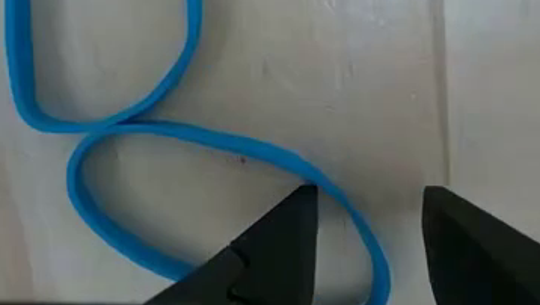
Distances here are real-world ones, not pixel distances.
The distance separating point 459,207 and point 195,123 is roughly 5.5cm.
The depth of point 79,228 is 11.0cm.
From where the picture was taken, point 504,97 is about 10.4cm away.
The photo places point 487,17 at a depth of 9.9cm.
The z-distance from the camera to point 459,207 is 8.9cm.
